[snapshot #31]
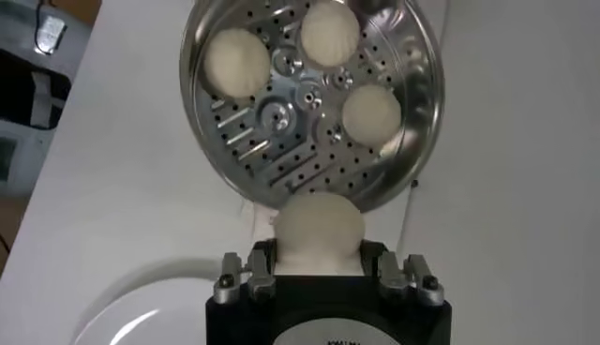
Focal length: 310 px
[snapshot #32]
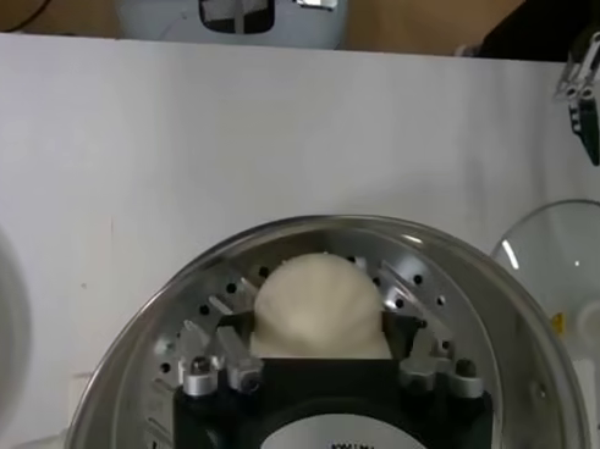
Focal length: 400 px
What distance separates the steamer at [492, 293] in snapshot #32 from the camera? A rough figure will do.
26 cm
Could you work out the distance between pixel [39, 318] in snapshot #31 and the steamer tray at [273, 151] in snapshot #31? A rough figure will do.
41 cm
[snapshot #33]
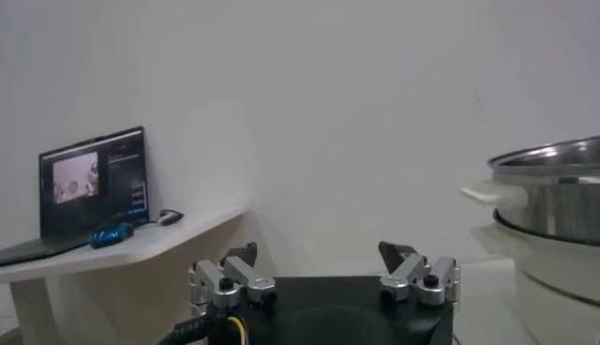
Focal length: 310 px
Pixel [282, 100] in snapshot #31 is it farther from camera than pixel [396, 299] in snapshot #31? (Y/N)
Y
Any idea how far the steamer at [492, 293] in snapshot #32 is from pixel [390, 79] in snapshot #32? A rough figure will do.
29 cm
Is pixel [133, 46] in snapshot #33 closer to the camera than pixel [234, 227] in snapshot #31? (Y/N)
N
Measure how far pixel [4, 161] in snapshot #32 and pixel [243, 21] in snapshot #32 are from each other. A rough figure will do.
68 cm
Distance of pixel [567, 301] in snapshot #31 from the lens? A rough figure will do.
67 cm
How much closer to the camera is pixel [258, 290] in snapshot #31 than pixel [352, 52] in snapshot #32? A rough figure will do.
30 cm
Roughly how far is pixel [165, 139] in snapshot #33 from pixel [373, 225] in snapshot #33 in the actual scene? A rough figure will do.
57 cm
